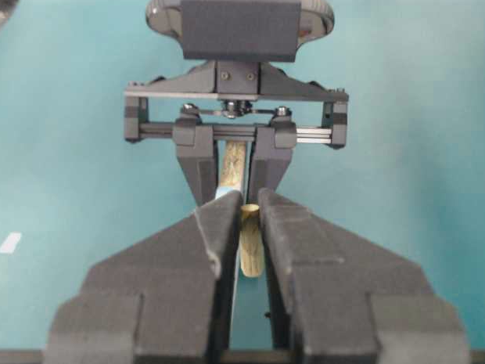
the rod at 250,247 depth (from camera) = 6in
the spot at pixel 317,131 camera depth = 14in
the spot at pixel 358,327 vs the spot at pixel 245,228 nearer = the spot at pixel 358,327
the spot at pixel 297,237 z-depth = 4in
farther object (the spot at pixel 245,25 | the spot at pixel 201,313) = the spot at pixel 245,25
